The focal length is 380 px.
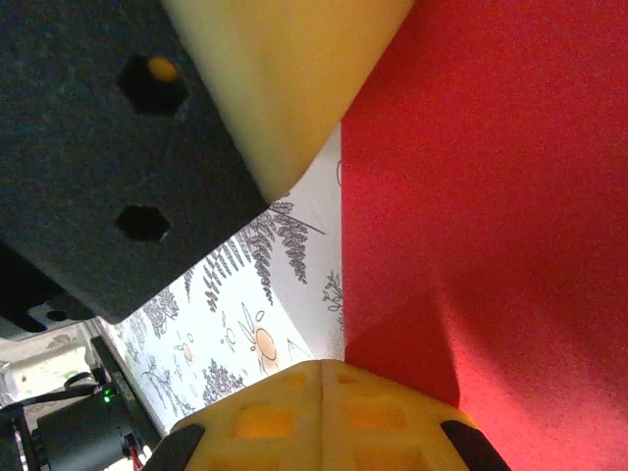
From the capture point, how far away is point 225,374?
15.2cm

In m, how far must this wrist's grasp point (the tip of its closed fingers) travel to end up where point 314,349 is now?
0.009

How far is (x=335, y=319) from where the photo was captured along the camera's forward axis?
0.294ft

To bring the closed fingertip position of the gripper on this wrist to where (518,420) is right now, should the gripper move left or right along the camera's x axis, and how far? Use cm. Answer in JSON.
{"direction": "right", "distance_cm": 3.1}

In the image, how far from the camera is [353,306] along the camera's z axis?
0.271 feet

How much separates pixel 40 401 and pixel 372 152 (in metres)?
0.382

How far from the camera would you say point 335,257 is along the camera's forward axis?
0.277 ft

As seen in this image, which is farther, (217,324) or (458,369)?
(217,324)

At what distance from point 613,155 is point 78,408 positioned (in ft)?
1.271

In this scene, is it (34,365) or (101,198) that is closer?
(101,198)

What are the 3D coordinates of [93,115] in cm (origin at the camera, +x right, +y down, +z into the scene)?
(-2.1, -1.2, 3.6)

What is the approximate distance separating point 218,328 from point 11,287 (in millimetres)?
90

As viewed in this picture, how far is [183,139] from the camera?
40mm

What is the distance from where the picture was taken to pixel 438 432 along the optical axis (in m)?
0.060

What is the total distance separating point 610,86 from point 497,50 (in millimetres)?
14

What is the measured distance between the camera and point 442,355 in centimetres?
6.9

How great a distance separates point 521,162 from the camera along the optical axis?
0.051 m

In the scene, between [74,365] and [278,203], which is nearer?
[278,203]

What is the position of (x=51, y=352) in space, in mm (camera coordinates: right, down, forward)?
(-322, 143, 459)

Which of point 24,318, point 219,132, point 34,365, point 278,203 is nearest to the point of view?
point 219,132

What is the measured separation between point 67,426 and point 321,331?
0.314 meters

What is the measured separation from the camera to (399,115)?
63 millimetres

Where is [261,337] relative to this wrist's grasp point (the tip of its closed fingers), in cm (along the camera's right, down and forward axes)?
(-1.9, -0.4, 2.7)

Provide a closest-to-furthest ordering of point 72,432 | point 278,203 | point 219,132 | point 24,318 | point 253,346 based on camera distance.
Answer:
point 219,132 < point 24,318 < point 278,203 < point 253,346 < point 72,432

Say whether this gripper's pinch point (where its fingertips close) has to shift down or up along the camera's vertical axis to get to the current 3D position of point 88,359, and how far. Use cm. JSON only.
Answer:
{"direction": "down", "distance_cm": 11.5}

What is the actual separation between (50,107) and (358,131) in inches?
1.92

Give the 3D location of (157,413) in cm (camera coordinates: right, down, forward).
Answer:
(-11.4, 12.8, 27.2)
